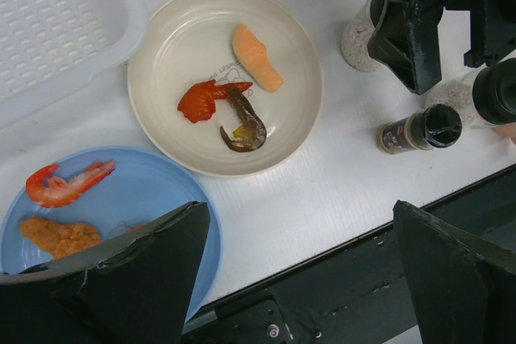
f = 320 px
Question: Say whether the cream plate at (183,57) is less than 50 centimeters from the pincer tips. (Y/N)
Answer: Y

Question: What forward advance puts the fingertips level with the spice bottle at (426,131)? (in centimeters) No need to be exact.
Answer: roughly 13 centimeters

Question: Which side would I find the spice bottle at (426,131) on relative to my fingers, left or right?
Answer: right

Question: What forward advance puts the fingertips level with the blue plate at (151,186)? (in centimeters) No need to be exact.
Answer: roughly 12 centimeters

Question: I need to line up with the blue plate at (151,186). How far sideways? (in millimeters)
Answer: 157 millimeters to the left

